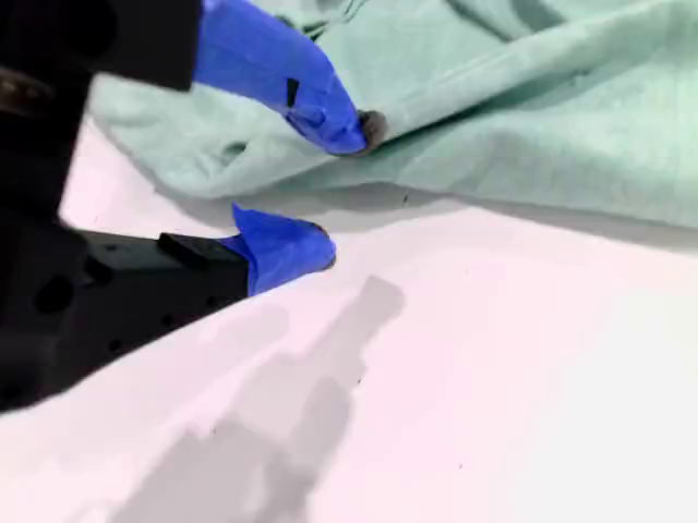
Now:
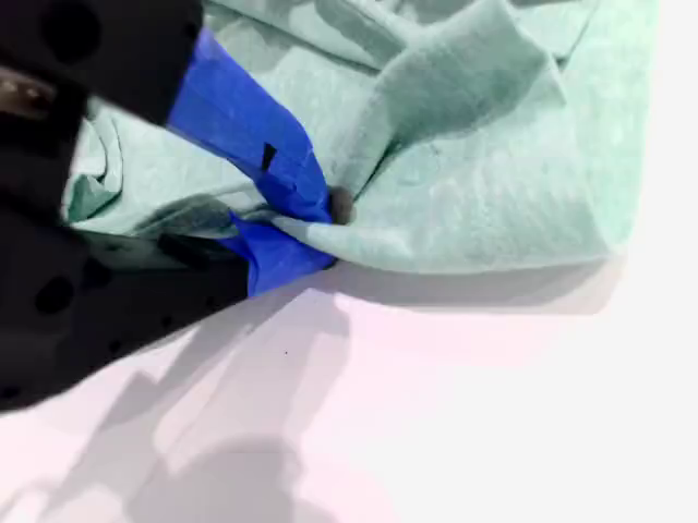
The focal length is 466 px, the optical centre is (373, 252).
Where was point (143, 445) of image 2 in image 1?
[298, 315]
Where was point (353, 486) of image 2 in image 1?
[478, 368]
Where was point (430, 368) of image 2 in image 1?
[551, 298]
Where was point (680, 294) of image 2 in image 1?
out of view
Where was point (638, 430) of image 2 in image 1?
out of view
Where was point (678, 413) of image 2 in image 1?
out of view
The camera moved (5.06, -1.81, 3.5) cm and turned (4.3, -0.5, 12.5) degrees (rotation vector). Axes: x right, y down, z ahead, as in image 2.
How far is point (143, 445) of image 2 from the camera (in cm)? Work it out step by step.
In image 1: (298, 315)
Lens distortion: too large to triangulate
Depth: about 14.6 cm
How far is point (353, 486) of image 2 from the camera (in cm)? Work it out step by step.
In image 1: (478, 368)
Lens distortion: too large to triangulate
Depth: about 11.7 cm
